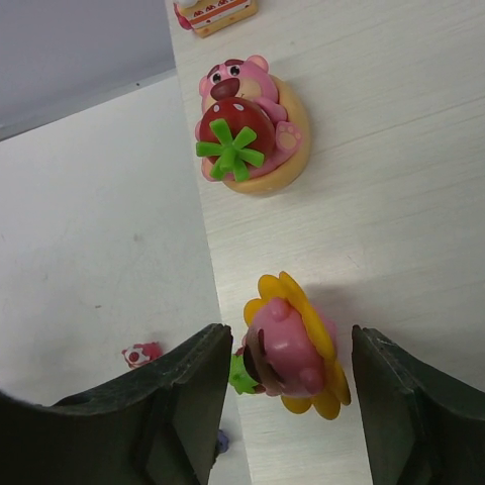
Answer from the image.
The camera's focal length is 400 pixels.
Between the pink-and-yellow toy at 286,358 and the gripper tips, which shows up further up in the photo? The gripper tips are further up in the photo.
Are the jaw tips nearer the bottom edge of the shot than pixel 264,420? No.
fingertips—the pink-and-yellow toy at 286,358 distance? Estimated at 3 centimetres.
